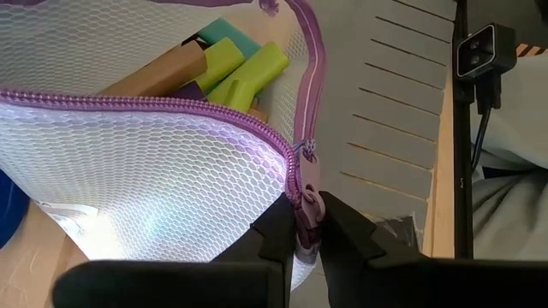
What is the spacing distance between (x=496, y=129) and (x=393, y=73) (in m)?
0.13

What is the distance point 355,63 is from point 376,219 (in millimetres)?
173

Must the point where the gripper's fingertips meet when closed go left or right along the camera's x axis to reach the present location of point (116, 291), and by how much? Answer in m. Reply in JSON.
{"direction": "left", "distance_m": 0.031}

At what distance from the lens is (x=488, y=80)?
11.68 inches

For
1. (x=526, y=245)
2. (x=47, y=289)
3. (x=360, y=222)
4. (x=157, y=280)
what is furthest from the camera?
(x=526, y=245)

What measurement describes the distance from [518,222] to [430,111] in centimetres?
15.4

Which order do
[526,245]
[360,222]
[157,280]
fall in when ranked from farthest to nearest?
1. [526,245]
2. [360,222]
3. [157,280]

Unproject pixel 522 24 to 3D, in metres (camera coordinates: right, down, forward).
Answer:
(0.323, -0.173, 0.360)

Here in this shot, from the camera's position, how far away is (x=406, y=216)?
285 millimetres

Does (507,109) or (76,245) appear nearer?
(76,245)

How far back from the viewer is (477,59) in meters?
0.30

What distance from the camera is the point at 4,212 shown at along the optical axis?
0.22 meters

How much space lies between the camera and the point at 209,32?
265mm

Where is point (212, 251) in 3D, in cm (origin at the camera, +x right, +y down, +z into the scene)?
(-4.0, 6.1, 17.6)

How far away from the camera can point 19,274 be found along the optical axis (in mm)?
225

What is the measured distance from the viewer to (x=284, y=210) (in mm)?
85

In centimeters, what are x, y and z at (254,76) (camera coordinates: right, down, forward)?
(-2.0, -7.3, 25.5)

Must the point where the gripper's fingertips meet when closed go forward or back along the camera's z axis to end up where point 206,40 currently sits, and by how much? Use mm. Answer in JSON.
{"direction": "forward", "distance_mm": 157}

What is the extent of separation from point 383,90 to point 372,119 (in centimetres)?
3.9

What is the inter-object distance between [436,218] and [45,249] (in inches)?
14.47

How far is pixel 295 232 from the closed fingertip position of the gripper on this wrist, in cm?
2.0

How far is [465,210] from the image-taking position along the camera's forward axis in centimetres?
29.6

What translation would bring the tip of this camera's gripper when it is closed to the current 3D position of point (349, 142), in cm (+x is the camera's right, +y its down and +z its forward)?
(6.8, -3.4, 18.4)

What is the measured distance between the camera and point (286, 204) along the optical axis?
91mm

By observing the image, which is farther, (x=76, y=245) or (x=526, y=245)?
(x=526, y=245)

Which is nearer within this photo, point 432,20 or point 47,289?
point 47,289

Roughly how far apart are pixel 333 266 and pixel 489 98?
31.9cm
